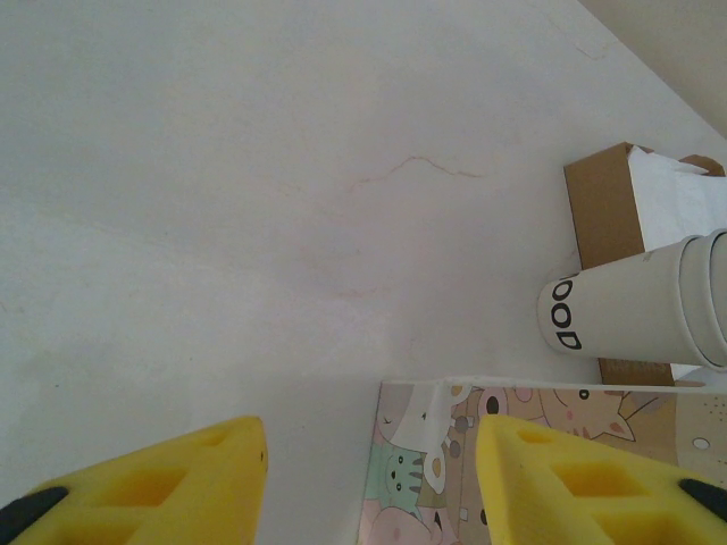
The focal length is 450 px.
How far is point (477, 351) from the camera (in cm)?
31.7
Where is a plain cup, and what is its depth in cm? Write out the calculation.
Location: (617, 311)
Edge pixels: (539, 318), (680, 303)
Size in the image = sqrt((680 - 539)^2 + (318 - 303)^2) = 142 px
Real size: about 10.3 cm
Distance = focal length * real size / size in the image = 450 * 10.3 / 142 = 32.6 cm
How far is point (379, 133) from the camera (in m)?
0.305
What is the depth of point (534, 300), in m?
0.361
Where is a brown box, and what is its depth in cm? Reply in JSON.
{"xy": [607, 224], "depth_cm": 38.4}
